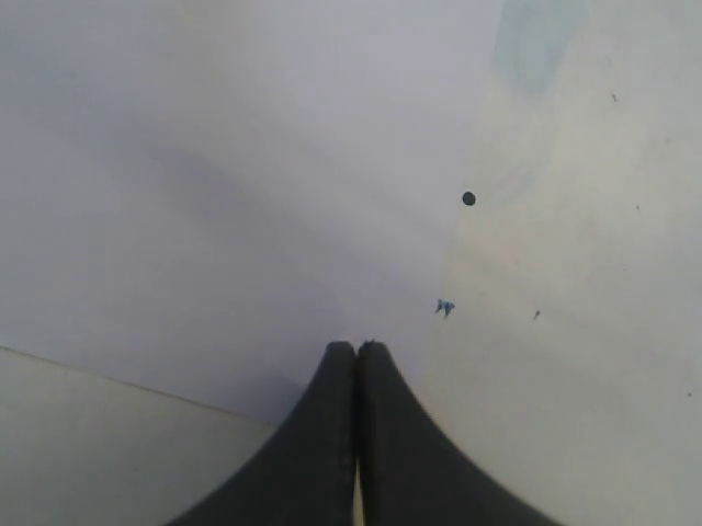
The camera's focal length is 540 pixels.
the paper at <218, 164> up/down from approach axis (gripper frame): 4 centimeters up
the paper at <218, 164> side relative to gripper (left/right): Left
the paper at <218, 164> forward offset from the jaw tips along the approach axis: 3 centimeters
